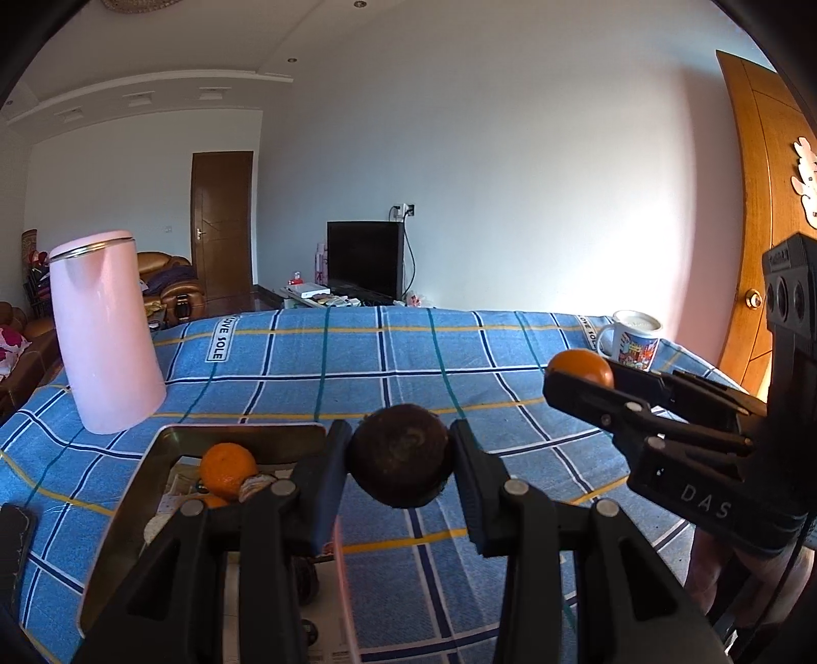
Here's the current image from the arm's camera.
the dark brown round fruit at pixel column 398, row 455 camera depth (mm) = 101
estimated width of the dark brown round fruit at pixel column 398, row 455 (mm) = 36
the blue checked cloth at pixel column 427, row 598 distance from lens (mm) = 141
